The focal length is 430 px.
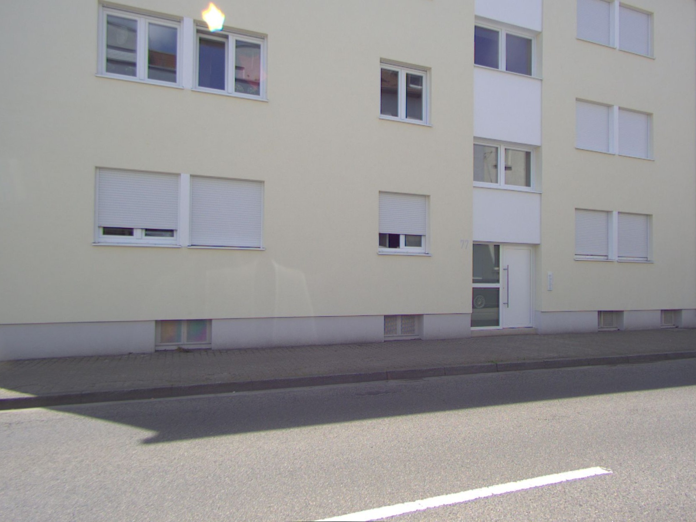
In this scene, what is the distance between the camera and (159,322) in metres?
7.71

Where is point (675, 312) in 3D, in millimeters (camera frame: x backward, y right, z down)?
(-12665, 9560, 1438)

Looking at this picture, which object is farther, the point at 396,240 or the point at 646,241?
the point at 646,241

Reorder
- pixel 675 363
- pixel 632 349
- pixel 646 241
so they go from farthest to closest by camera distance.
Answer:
pixel 646 241 → pixel 632 349 → pixel 675 363

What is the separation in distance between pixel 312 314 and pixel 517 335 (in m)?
4.23

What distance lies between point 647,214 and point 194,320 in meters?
12.3

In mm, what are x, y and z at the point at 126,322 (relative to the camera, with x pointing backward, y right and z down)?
(-7320, -3821, 1008)

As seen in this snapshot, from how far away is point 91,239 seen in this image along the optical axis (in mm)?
7112

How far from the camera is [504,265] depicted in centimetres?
1057

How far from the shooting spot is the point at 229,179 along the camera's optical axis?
8.07m

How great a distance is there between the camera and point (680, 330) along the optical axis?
10317 millimetres

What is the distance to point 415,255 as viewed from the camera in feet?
30.8

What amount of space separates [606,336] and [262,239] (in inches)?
292

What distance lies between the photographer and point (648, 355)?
773cm

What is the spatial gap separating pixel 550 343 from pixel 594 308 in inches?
190

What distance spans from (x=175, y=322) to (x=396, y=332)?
435 cm

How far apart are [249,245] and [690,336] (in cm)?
967

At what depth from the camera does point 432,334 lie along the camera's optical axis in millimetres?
8751

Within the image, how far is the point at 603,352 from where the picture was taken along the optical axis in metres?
7.94

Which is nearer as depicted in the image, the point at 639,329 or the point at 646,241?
the point at 639,329

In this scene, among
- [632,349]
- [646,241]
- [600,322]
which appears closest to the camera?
[632,349]

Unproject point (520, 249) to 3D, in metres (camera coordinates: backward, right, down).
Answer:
(-10.82, 4.33, -0.29)

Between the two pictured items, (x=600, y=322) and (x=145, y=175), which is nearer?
(x=145, y=175)
